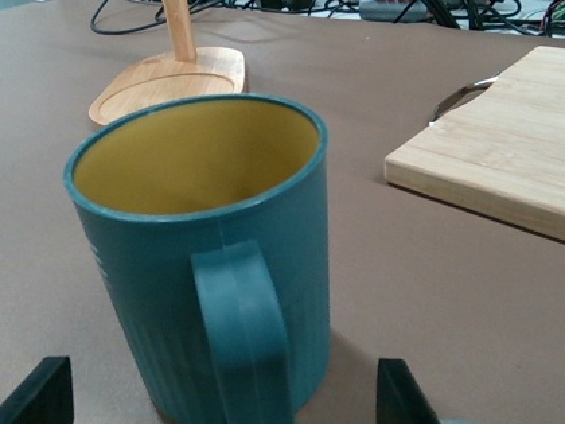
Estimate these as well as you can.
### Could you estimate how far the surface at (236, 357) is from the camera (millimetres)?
Somewhere near 121 millimetres.

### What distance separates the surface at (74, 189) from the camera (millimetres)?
Maybe 145 millimetres.

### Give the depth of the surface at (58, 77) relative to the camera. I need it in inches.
Approximately 22.7 inches.

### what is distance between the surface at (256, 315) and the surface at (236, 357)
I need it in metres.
The distance is about 0.011 metres.

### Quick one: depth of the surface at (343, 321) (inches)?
8.9 inches or so.

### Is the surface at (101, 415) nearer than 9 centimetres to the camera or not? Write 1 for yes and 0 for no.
0

